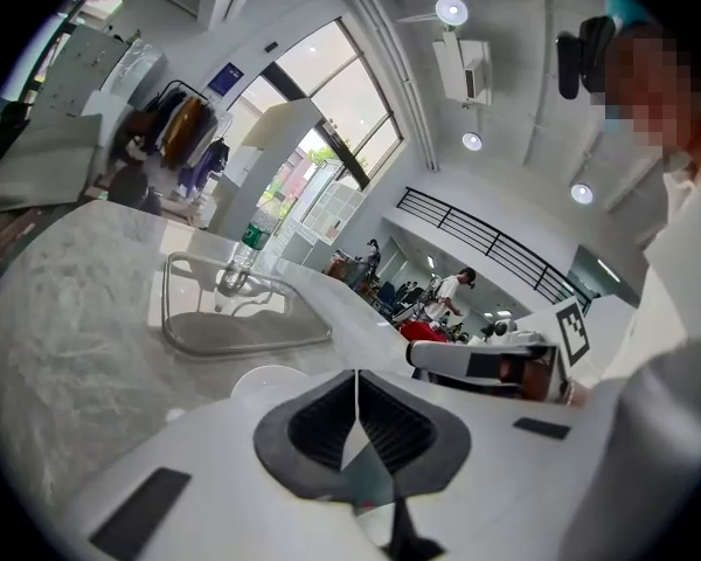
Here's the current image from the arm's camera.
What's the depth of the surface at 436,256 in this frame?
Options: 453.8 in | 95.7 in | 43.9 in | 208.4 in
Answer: 208.4 in
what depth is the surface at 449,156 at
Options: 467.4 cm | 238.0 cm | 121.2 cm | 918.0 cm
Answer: 467.4 cm
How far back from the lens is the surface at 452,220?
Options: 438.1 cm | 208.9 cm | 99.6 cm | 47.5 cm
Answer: 438.1 cm
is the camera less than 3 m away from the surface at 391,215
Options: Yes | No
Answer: No
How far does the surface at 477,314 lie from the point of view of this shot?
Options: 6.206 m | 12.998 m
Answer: 6.206 m
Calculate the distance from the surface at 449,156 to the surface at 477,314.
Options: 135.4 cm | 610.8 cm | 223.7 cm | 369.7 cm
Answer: 610.8 cm
